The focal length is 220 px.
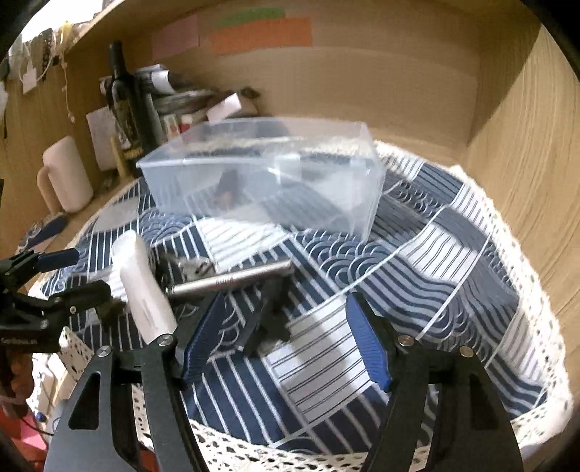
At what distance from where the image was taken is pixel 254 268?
0.167 m

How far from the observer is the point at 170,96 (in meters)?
0.310

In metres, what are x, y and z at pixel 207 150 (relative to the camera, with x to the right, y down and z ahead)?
(-0.131, -0.156, 0.346)

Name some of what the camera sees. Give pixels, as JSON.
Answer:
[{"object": "clear bin", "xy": [261, 181]}]

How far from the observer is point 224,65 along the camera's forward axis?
33.3 cm

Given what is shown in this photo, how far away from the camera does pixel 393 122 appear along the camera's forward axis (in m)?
0.329

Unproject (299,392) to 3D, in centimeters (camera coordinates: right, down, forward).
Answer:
(0.9, 9.0, 11.1)

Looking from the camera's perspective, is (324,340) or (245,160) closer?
(324,340)

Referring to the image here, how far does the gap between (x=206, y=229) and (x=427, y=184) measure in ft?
1.007

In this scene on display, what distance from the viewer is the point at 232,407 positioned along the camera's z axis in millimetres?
105

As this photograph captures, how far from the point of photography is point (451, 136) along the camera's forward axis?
295 millimetres

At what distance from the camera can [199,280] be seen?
16.2 centimetres

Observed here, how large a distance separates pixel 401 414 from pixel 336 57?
43.6 centimetres

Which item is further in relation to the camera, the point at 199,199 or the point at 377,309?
the point at 199,199

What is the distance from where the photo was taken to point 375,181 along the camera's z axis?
0.160m

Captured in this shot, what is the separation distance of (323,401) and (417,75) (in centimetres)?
44.9

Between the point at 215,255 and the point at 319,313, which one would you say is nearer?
the point at 319,313
